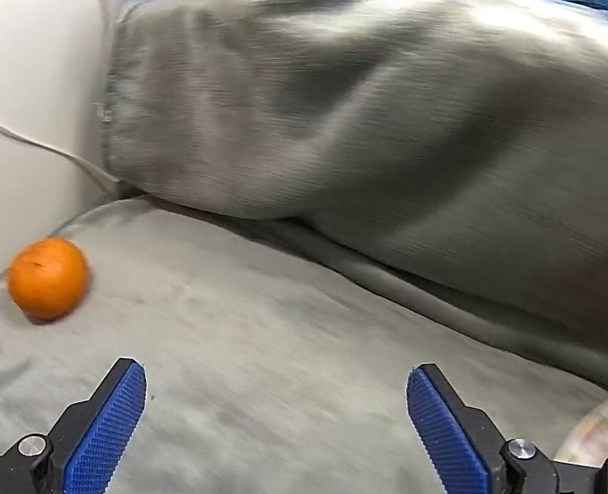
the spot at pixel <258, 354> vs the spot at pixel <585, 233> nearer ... spot at pixel <585, 233>
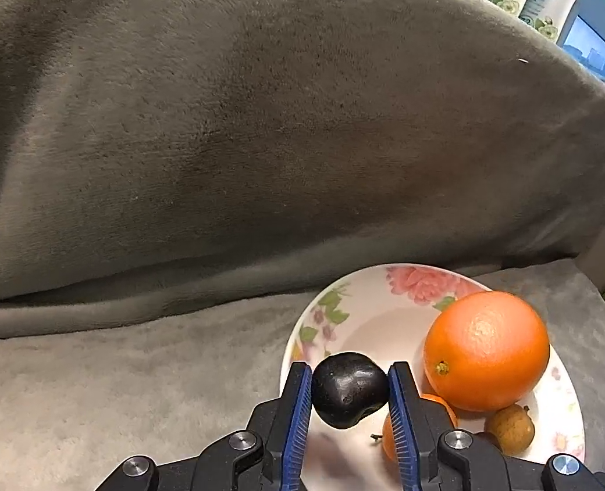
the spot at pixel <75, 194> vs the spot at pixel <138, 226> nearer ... spot at pixel <75, 194>
